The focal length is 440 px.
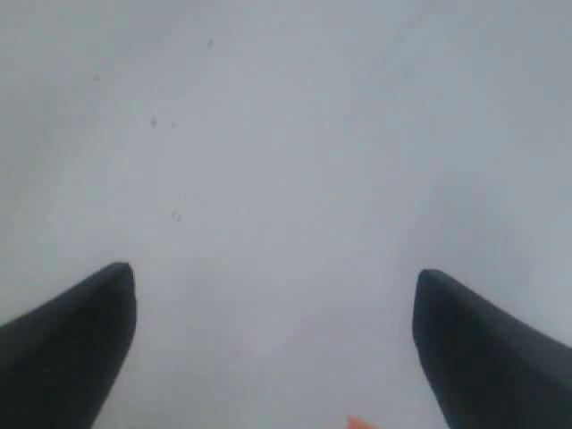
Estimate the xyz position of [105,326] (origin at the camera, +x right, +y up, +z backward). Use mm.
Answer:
(-40, -30, -100)

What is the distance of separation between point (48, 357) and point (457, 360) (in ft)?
0.273

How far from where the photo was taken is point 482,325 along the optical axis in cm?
8.8

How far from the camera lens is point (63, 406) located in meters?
0.082

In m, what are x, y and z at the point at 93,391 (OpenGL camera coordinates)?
(-0.041, -0.042, -0.096)

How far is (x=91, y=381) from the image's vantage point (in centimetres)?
9.5

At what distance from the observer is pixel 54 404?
79 millimetres

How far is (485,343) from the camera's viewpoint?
0.089 m

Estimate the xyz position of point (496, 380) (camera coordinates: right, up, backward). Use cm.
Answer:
(4.0, -3.5, -8.3)

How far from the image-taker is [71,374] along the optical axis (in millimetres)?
86

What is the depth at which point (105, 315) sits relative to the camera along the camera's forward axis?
9.9 cm

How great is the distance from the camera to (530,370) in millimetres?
74

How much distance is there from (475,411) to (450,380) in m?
0.012

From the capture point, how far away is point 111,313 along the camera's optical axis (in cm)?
10.3
